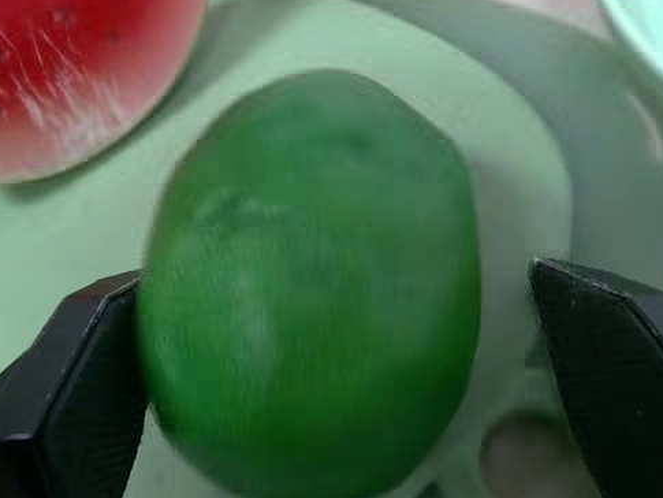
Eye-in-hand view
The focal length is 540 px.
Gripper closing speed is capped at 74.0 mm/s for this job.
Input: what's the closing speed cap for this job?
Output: The closing speed is capped at 74.0 mm/s.
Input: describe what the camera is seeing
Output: A rounded green object, possibly a fruit or vegetable, sits between two black gripper jaws over a pale green surface, with part of a round red object at the top left.
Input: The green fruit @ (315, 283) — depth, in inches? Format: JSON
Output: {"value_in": 2.8}
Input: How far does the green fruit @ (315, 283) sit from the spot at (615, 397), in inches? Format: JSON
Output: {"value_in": 1.7}
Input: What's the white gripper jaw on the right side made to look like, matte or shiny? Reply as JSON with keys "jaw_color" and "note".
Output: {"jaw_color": "black", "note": "the jaw on the right is black, not white"}
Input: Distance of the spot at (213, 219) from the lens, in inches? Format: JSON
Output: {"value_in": 2.9}
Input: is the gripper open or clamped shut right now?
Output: The gripper is open, with a wide gap between its two black jaws.
